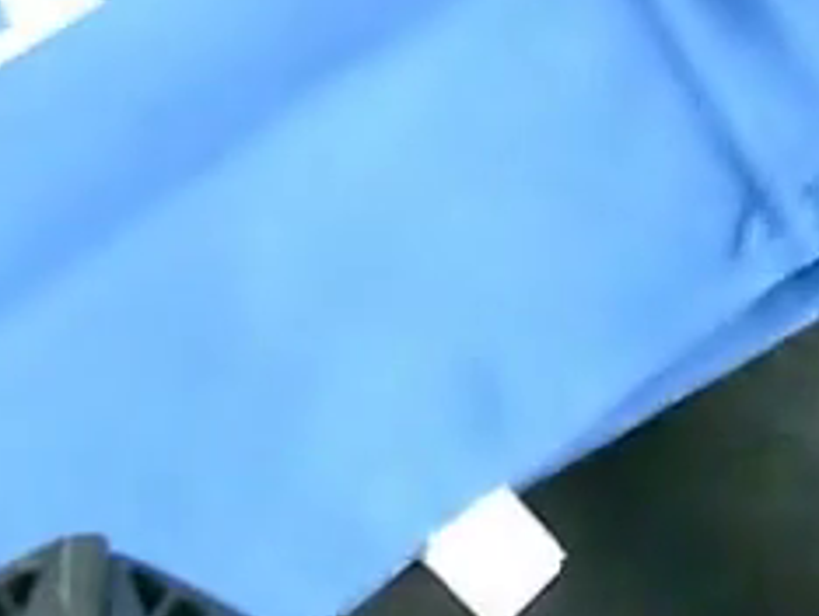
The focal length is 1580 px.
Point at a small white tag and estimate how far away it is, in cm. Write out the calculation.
Location: (495, 558)
Edge pixels: (455, 595), (535, 516)
Span in the image = √((535 - 455)² + (595 - 516)²) = 112 px
Physical span ≈ 1.6 cm
Depth = focal length · physical span / span in the image = 1580 · 1.6 / 112 = 22.6 cm
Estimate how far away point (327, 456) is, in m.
0.214
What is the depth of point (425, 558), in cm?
22.6
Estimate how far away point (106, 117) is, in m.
0.202
